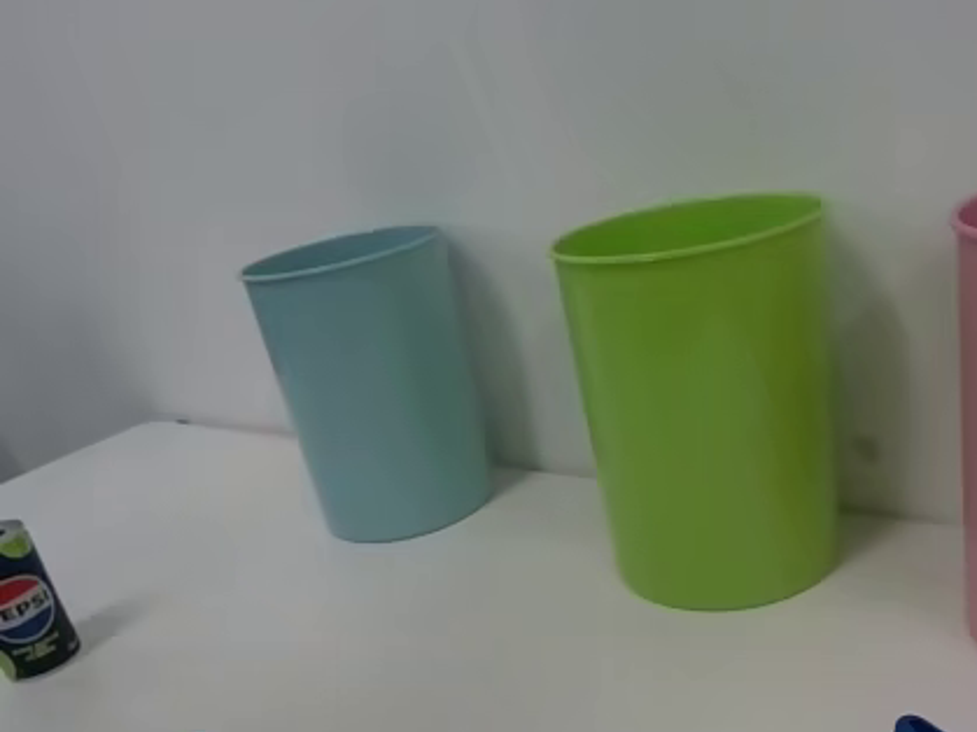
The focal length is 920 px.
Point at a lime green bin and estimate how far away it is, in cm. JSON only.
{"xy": [700, 364], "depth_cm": 47.1}
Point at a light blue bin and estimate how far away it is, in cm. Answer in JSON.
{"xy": [371, 360], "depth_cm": 65.4}
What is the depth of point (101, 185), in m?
0.963
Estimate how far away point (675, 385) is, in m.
0.482
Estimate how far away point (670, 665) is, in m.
0.521
